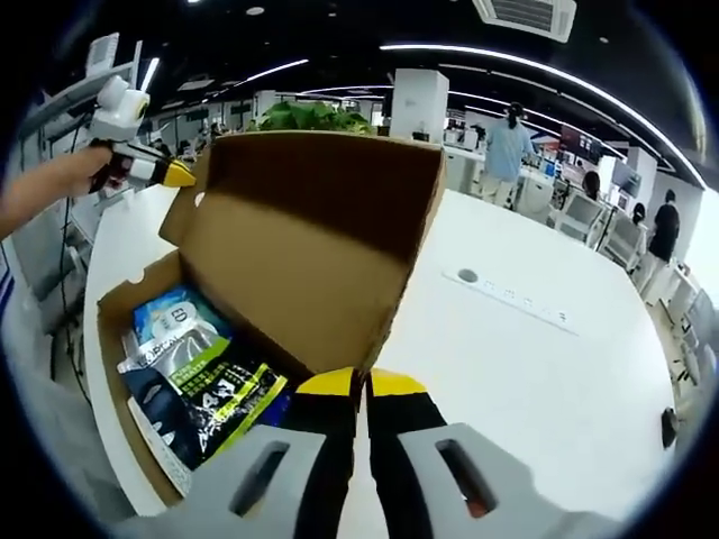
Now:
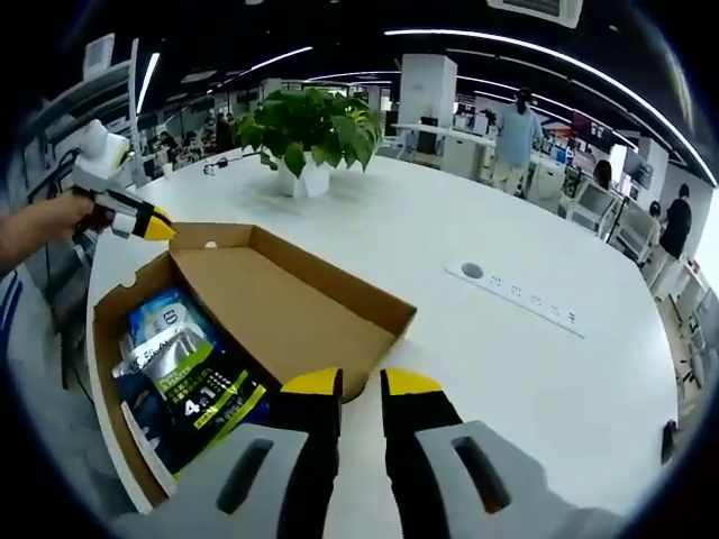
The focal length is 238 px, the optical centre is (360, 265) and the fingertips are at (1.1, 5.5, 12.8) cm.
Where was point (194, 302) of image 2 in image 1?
[205, 299]
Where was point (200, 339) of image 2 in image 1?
[214, 335]
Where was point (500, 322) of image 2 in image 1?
[495, 321]
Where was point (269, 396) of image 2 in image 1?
[289, 389]
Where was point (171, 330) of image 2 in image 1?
[181, 327]
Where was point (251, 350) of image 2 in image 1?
[271, 336]
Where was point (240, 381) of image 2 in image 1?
[260, 373]
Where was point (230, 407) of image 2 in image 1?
[251, 398]
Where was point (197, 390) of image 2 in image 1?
[214, 383]
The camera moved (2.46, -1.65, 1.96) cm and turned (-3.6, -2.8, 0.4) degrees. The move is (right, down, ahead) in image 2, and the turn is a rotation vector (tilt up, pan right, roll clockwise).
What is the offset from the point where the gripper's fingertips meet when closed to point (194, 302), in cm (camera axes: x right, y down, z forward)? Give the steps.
In image 1: (205, 299)
Lens distortion: too large to triangulate
Depth: about 24.4 cm
Right of the camera: about -20.9 cm
Down from the camera: about 4.7 cm
From the fingertips = (right, down, depth) - fingertips = (-20.9, 4.7, 24.4) - (1.1, 5.5, 12.8) = (-22.0, -0.8, 11.6) cm
If I closed now, would that point be between the fingertips? no
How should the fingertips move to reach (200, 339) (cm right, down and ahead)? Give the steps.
In image 1: (214, 335)
Lens distortion: too large to triangulate
Depth: about 19.6 cm
Right of the camera: about -16.6 cm
Down from the camera: about 7.7 cm
From the fingertips = (right, down, depth) - fingertips = (-16.6, 7.7, 19.6) - (1.1, 5.5, 12.8) = (-17.7, 2.2, 6.8) cm
If I closed now, would that point be between the fingertips? no
